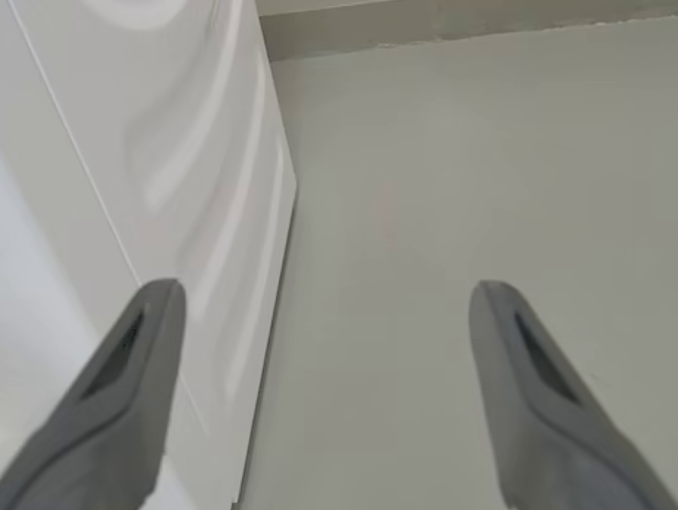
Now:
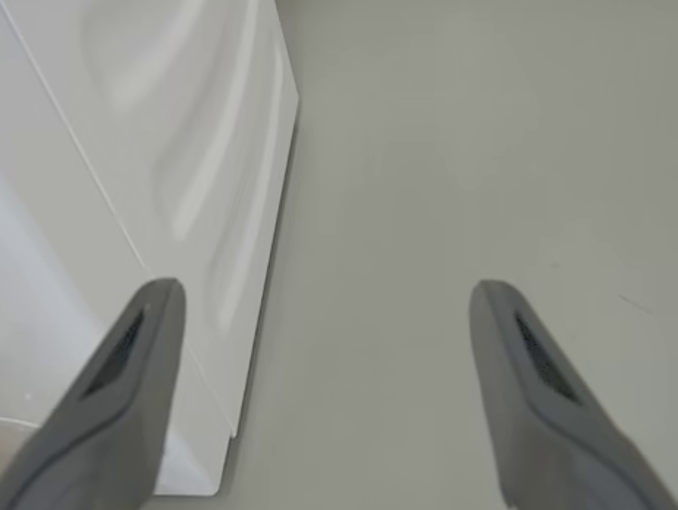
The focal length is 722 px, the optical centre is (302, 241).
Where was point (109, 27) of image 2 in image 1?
[144, 138]
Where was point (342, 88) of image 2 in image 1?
[337, 175]
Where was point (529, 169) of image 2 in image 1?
[508, 255]
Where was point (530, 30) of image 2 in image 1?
[509, 125]
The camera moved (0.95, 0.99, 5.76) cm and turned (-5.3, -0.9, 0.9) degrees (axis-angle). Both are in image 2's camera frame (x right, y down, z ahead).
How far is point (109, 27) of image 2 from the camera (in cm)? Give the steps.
Match in image 1: (144, 138)
Lens distortion: small
Without the rotation = (144, 138) rotated by (5.3, 0.9, -0.9) degrees = (151, 72)
Parallax in y = 72 − 27 = 45 px
Pixels from centre = 72 − 241 = -169 px
Depth = (focal length × move down − pixels from centre × move ahead) ÷ parallax = (722 × 0.99 − (-169) × 5.76) ÷ 45 = (714.78 − (-973.44)) ÷ 45 = 1688.22 ÷ 45 = 37.5 cm
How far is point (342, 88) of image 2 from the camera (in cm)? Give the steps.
Match in image 1: (337, 175)
Lens distortion: small
Without the rotation = (337, 175) rotated by (5.3, 0.9, -0.9) degrees = (347, 106)
Parallax in y = 106 − 88 = 18 px
Pixels from centre = 106 − 241 = -135 px
Depth = (focal length × move down − pixels from centre × move ahead) ÷ parallax = (722 × 0.99 − (-135) × 5.76) ÷ 18 = (714.78 − (-777.6)) ÷ 18 = 1492.38 ÷ 18 = 82.9 cm
